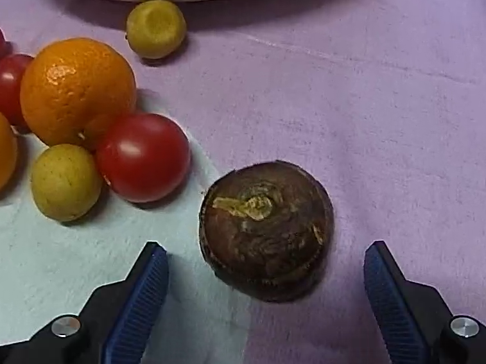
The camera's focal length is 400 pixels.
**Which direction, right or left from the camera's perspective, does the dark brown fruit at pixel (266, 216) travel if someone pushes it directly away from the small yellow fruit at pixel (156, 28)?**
right

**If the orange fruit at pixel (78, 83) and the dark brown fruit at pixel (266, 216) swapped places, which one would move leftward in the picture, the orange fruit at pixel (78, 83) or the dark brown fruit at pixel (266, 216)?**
the dark brown fruit

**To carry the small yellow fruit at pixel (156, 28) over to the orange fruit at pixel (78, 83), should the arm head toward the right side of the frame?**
no

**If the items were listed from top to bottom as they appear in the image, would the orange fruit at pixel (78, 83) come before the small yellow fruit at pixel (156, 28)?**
no

